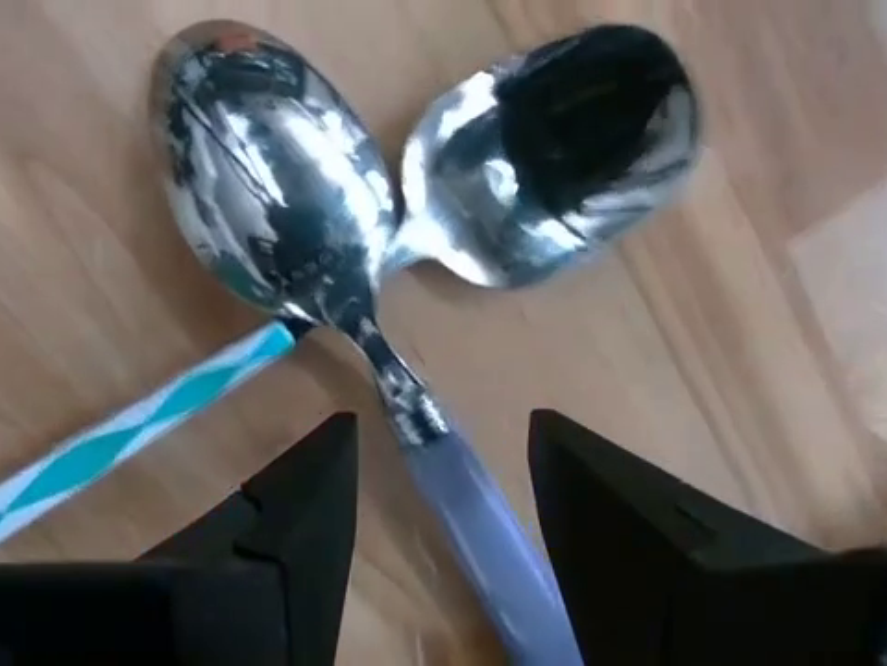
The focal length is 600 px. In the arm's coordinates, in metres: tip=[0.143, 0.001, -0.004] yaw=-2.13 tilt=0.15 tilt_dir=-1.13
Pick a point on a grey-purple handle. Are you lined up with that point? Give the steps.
Grey-purple handle: at (464, 500)
Spot straight below the gripper: (445, 427)
Gap right in the picture ~ 0.004 m
Gap up in the picture ~ -0.015 m
Picture right, in the arm's axes = (cos(yaw), sin(yaw)) = (cos(-2.13), sin(-2.13)) = (-0.531, -0.848)
Picture up, in the arm's axes = (-sin(yaw), cos(yaw)) = (0.848, -0.531)
Move = gap right * picture right + gap up * picture up = 0.004 * (-0.531, -0.848) + (-0.015) * (0.848, -0.531) = (-0.015, 0.005) m
Goal = tip + move = (0.143, 0.001) + (-0.015, 0.005) = (0.128, 0.006) m
Distance to move = sqrt((-0.015)**2 + 0.005**2) = 0.016 m
Lined up (within 0.02 m)? 0.016 < 0.02, so yes
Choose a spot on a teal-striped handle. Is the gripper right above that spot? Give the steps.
Teal-striped handle: at (67, 461)
Spot straight below the gripper: (445, 427)
Gap right in the picture ~ -0.068 m
Gap up in the picture ~ -0.002 m
Picture right, in the arm's axes = (cos(yaw), sin(yaw)) = (cos(-2.13), sin(-2.13)) = (-0.531, -0.848)
Picture up, in the arm's axes = (-sin(yaw), cos(yaw)) = (0.848, -0.531)
Move = gap right * picture right + gap up * picture up = -0.068 * (-0.531, -0.848) + (-0.002) * (0.848, -0.531) = (0.034, 0.059) m
Goal = tip + move = (0.143, 0.001) + (0.034, 0.059) = (0.177, 0.060) m
Distance to move = sqrt(0.034**2 + 0.059**2) = 0.068 m
Lined up (within 0.02 m)? 0.068 >= 0.02, so no
